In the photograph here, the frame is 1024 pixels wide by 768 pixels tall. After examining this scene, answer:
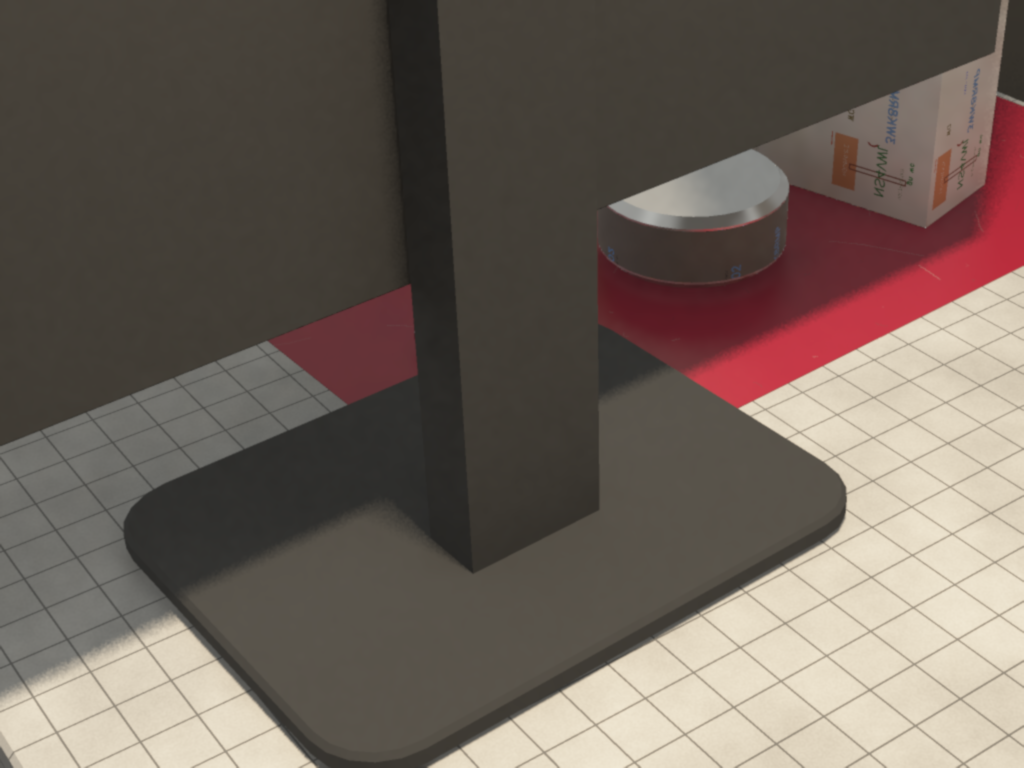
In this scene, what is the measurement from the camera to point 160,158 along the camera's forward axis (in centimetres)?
46.1

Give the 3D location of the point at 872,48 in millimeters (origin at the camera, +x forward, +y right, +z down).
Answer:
(625, 132, -123)

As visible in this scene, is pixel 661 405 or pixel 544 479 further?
pixel 661 405

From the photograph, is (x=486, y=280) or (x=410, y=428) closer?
(x=486, y=280)

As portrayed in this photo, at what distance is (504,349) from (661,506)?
0.328ft

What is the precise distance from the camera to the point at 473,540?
1.855ft

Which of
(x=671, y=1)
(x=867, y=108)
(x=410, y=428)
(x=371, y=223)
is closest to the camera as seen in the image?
(x=371, y=223)

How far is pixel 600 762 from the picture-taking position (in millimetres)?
513

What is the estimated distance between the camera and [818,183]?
0.811 meters

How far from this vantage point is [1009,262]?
29.67 inches

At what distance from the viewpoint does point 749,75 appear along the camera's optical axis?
590 mm

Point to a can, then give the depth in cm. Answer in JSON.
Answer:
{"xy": [701, 225], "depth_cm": 72.5}

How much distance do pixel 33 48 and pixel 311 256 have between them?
111 mm

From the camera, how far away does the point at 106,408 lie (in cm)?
68.3

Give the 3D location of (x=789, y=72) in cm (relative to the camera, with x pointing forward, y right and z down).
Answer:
(60.2, 9.8, -11.0)

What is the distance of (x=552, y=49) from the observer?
49.5 centimetres

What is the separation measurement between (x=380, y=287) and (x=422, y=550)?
10.3cm

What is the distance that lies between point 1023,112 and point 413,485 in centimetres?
43.9
